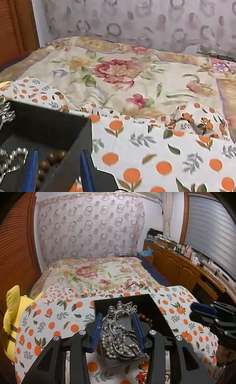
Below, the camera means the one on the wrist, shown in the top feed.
What's the camera depth reading for the surface at 110,7? I need it in meters. A rough figure will do.
1.9 metres

Give me the direct distance from the surface at 22,117 to the surface at 60,15. I need it in meters. A rough figure will do.
2.1 metres

What's the camera depth reading for the surface at 60,15? I need it in meters. A rough figure will do.
2.0 metres

Distance of the surface at 65,25 from camera < 3 metres? Reply YES or NO.
YES

How far off is the surface at 107,163 from the surface at 38,75? I need it in meters. A rough figure will do.
0.8 metres

From the surface at 65,25, how far is the surface at 110,7? I need it in meters. A rough figure will do.
0.6 metres

Report the depth value at the surface at 38,75. I need it in meters. A rough figure will do.
0.9 metres

Tell me the distance from the viewpoint to the surface at 173,40. I need it in meters. A rough figure will do.
1.9 metres

